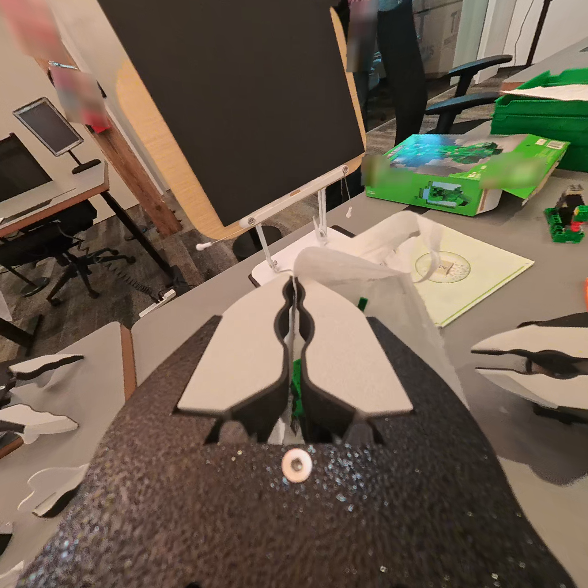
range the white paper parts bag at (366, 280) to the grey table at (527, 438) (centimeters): 29
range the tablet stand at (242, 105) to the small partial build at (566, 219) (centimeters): 56
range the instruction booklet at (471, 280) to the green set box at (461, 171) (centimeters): 24
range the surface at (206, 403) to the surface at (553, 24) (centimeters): 492
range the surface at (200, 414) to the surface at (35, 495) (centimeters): 40
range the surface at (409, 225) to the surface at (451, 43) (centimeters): 469
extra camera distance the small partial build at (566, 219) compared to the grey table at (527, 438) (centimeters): 16
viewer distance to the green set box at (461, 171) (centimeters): 49
